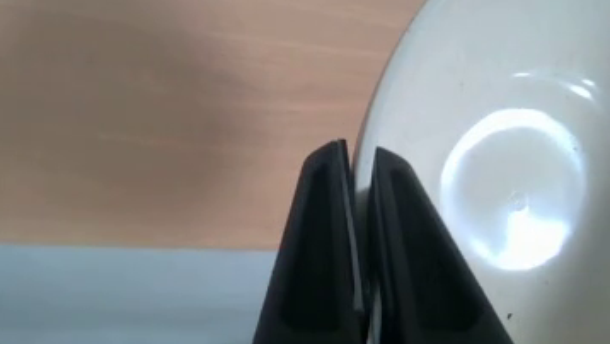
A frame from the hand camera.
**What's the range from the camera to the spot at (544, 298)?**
That's 16.6 cm.

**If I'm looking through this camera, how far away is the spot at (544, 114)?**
I'd say 16.7 cm.

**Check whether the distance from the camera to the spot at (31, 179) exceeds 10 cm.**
Yes.

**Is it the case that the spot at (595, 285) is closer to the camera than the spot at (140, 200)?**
Yes.

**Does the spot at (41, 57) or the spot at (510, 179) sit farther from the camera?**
Farther: the spot at (41, 57)

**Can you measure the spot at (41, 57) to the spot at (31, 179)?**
That's roughly 7.4 cm.

